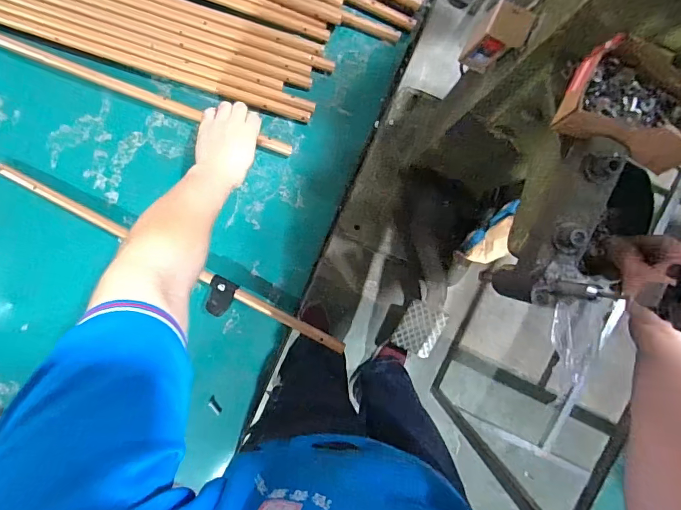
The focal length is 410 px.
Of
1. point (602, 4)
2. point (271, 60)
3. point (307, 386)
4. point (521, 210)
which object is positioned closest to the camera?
point (602, 4)

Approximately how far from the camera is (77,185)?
0.616 meters

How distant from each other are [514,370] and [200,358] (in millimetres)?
1212

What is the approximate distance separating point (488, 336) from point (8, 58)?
4.887 ft

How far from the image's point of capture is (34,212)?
1.982ft

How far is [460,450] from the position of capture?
1528 millimetres

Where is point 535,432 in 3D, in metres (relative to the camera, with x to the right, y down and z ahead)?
(0.652, 0.600, 1.420)

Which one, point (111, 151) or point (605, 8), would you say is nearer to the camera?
point (605, 8)

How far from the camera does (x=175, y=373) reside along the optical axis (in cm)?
27.6

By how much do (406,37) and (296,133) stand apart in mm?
224

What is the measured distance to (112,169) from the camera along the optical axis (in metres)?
0.621

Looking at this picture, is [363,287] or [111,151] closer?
[111,151]

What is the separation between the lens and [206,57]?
2.006 ft

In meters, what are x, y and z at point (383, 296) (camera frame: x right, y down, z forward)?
(0.149, 0.145, 1.439)

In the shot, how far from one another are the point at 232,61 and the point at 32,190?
373mm

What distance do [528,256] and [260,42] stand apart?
19.10 inches

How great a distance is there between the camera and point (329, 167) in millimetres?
628

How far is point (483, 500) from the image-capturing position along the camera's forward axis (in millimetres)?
1503

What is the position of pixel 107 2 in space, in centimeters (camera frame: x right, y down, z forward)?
(-35.9, -38.8, 60.2)

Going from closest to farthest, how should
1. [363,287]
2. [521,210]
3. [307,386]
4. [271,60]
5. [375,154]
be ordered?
1. [521,210]
2. [271,60]
3. [307,386]
4. [375,154]
5. [363,287]

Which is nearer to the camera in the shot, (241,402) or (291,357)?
(241,402)

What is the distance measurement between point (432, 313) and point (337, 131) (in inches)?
32.63

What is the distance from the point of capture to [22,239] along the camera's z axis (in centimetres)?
60.4
